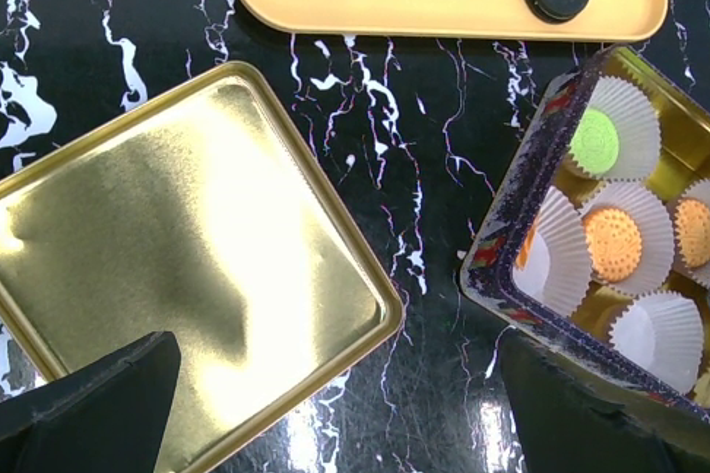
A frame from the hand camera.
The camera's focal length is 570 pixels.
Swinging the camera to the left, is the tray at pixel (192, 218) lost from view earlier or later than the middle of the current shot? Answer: later
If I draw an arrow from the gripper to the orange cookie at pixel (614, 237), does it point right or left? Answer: right
